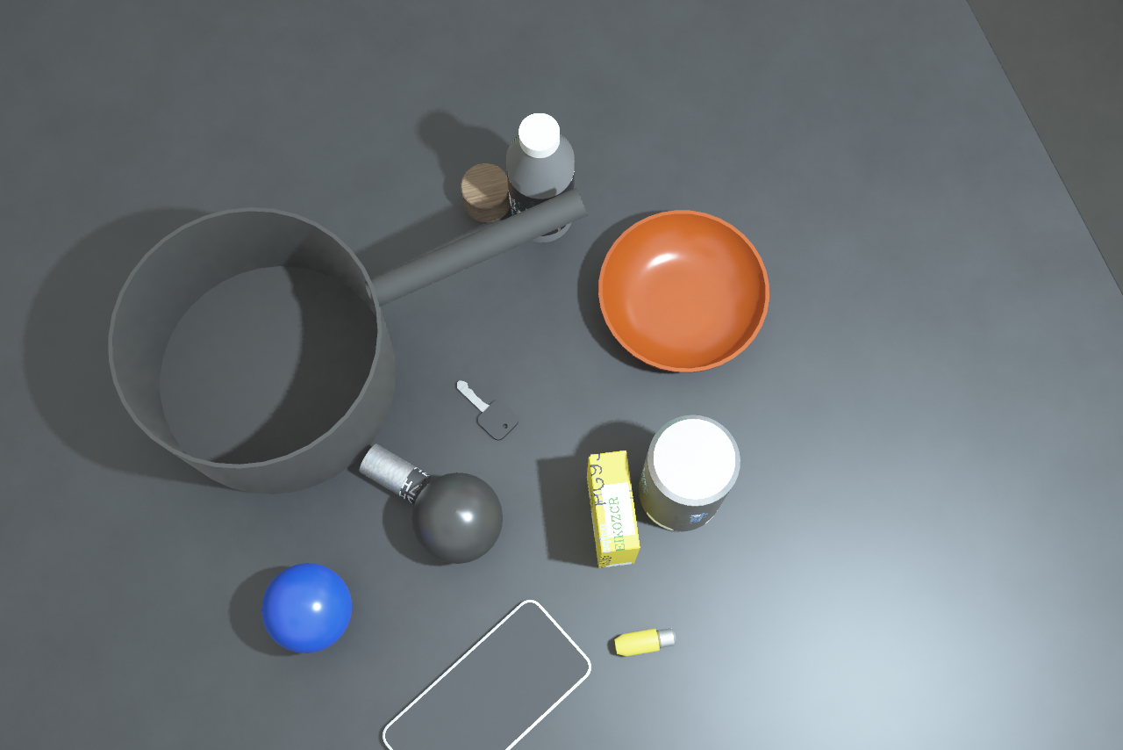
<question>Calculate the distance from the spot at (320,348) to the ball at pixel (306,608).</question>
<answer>22.5 cm</answer>
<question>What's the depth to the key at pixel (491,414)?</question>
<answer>108.8 cm</answer>
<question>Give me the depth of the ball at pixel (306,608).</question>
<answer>98.4 cm</answer>
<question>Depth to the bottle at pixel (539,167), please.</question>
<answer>100.9 cm</answer>
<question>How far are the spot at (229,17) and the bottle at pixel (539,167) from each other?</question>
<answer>36.5 cm</answer>
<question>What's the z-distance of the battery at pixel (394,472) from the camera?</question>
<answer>105.2 cm</answer>
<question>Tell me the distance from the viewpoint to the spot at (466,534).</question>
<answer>100.2 cm</answer>
